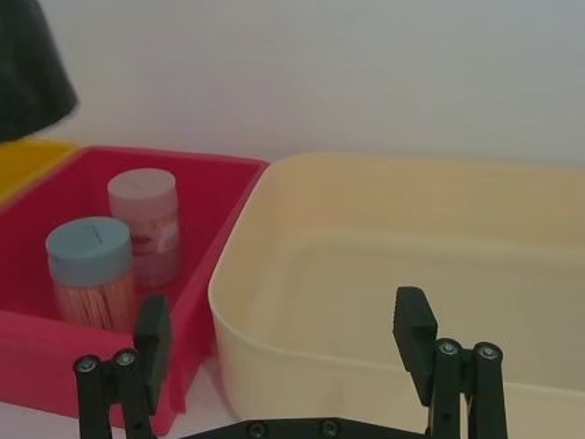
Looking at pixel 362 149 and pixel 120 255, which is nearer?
pixel 120 255

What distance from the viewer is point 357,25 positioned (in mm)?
477

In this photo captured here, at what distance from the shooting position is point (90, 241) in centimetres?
32.0

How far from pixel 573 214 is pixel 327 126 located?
0.227 metres

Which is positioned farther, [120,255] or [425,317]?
[120,255]

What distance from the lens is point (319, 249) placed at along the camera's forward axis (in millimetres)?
478

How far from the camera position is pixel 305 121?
527 mm

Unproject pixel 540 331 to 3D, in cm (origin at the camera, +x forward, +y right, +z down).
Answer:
(39.2, 17.2, 7.8)

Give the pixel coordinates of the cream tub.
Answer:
[394,364]

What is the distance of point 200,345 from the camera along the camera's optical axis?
32.8 cm

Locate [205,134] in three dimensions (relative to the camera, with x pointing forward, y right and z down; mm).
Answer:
(551, -90, -88)

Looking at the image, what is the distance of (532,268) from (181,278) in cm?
28.7

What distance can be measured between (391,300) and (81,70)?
0.383m

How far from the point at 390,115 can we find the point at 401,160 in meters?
0.065

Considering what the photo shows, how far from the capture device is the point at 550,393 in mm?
234

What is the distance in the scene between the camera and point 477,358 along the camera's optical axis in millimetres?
147

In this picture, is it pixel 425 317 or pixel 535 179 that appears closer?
pixel 425 317

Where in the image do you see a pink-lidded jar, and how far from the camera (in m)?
(144, 220), 0.382 m

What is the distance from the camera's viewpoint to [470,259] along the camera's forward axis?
47.0 cm
